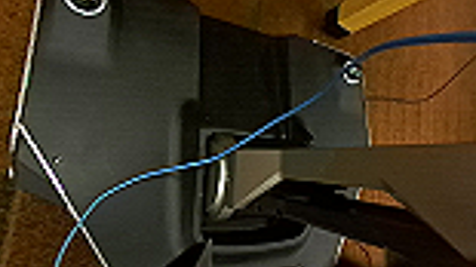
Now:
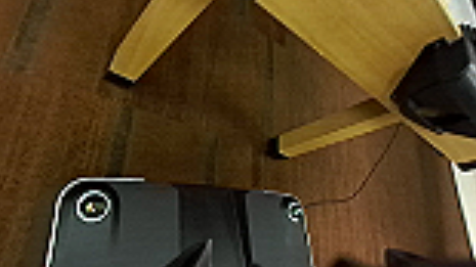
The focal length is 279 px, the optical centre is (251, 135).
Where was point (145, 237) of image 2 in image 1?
[155, 50]
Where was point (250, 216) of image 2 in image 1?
[293, 63]
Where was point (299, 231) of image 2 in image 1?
[357, 95]
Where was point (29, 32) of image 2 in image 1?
out of view
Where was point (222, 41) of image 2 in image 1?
out of view
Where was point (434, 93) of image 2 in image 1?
out of view
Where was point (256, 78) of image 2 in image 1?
out of view
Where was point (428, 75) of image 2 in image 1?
out of view
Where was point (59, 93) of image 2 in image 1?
out of view
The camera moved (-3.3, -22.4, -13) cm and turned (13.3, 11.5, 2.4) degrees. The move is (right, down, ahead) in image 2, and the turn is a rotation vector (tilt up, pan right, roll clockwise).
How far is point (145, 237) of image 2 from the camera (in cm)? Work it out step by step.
Match in image 1: (155, 50)
Lens distortion: small
Corrected for the turn = (155, 50) rotated by (-13.3, -11.5, -2.4) degrees = (90, 118)
Disparity in y = 118 − 237 = -119 px
Pixels from centre = 118 − 135 = -17 px
Depth = (focal length × move down − pixels from centre × move ahead) / disparity = (279 × (-22.4) − (-17) × (-13)) / (-119) = (-6249.6 − 221) / (-119) = -6470.6 / (-119) = 54.4 cm
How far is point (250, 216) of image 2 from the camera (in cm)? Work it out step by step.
Match in image 1: (293, 63)
Lens distortion: small
Corrected for the turn = (293, 63) rotated by (-13.3, -11.5, -2.4) degrees = (234, 129)
Disparity in y = 129 − 216 = -87 px
Pixels from centre = 129 − 135 = -6 px
Depth = (focal length × move down − pixels from centre × move ahead) / disparity = (279 × (-22.4) − (-6) × (-13)) / (-87) = (-6249.6 − 78) / (-87) = -6327.6 / (-87) = 72.7 cm
